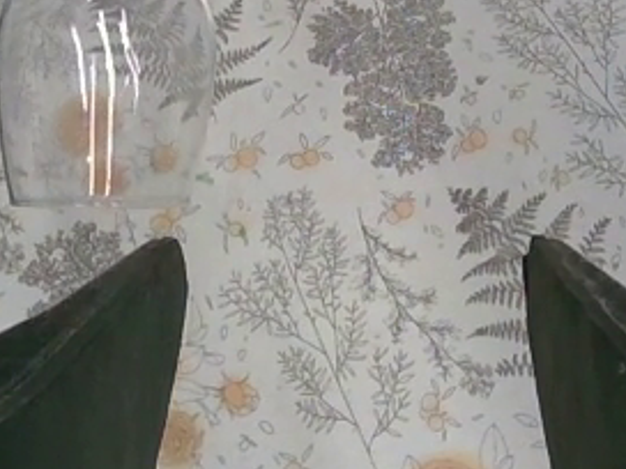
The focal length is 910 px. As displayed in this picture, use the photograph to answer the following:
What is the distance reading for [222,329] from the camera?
0.493 metres

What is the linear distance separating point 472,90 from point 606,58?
0.082 m

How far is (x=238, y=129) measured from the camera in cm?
52.6

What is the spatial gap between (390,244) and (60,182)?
0.728 ft

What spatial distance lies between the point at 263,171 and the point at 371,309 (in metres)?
0.100

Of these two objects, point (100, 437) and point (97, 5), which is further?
point (97, 5)

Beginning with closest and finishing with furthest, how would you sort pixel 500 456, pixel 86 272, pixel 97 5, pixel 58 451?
1. pixel 58 451
2. pixel 97 5
3. pixel 500 456
4. pixel 86 272

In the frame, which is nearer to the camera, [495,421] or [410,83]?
[495,421]

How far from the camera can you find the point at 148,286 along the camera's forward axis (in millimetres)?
126

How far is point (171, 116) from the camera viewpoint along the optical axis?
0.316 m

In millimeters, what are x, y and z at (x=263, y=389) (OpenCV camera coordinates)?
(-25, 80, 483)

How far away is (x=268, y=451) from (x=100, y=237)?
0.150 m

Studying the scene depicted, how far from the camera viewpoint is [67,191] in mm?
324

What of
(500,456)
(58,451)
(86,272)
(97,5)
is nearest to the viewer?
(58,451)

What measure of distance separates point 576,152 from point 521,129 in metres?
0.034

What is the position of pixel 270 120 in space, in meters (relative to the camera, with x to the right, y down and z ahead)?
(-0.024, -0.067, 0.525)

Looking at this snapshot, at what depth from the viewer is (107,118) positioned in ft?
1.010

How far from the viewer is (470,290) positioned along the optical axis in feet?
1.601

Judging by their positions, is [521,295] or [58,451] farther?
[521,295]

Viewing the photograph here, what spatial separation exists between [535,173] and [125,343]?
1.373 feet

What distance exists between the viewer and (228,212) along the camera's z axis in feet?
1.679

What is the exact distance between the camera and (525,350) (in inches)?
18.79

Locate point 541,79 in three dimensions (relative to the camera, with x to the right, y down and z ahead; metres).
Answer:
(0.135, -0.091, 0.520)
